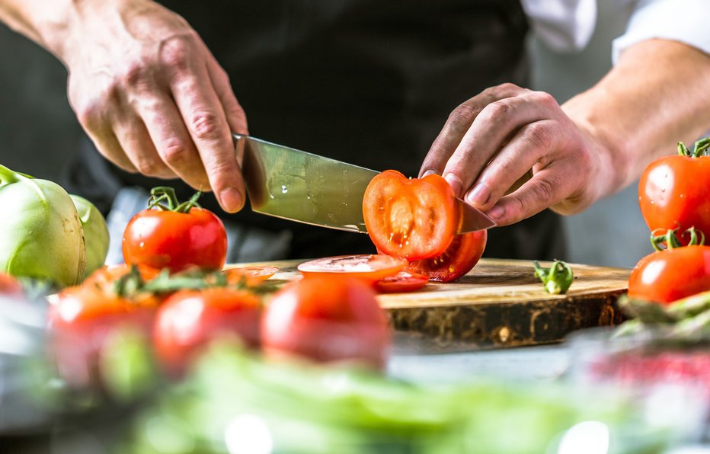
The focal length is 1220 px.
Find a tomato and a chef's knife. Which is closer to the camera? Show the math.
Tomato: pixel (327, 321), depth ≈ 61.0 cm
Chef's knife: pixel (314, 187), depth ≈ 97.3 cm
Compare the depths: 61.0 < 97.3
Answer: tomato
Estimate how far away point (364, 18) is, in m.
1.16
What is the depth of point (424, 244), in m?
0.90
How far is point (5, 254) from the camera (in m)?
0.84
